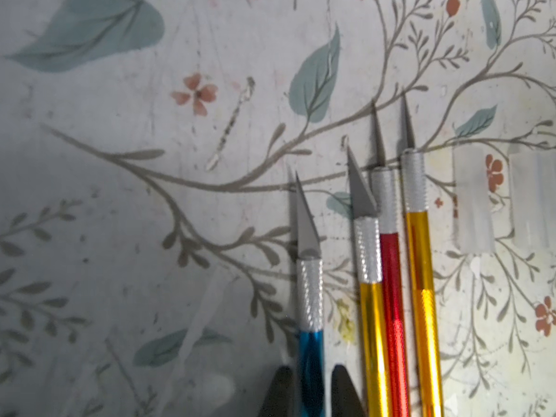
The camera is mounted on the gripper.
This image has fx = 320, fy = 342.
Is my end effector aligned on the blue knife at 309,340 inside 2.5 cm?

Yep.

